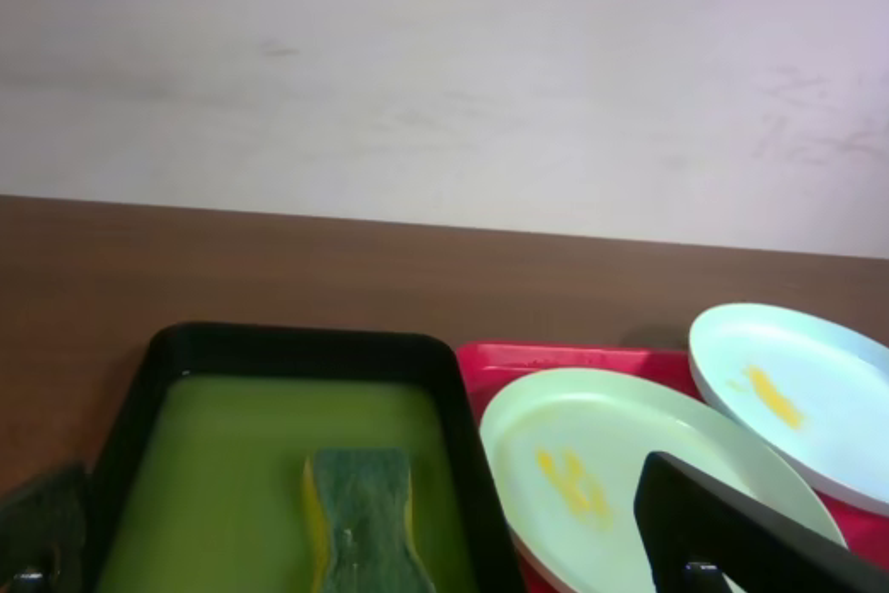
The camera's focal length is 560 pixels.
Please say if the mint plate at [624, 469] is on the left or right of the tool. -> Relative to the gripper, the mint plate at [624, 469] is on the right.
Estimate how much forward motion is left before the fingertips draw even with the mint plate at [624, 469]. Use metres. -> The mint plate at [624, 469] lies ahead of the gripper tips, along the gripper axis, by 0.180 meters.
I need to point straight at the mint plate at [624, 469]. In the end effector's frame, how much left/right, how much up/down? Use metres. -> In the end effector's frame, pointing the fingers straight at the mint plate at [624, 469] calls for a shift of 0.155 meters right and 0.171 meters down.
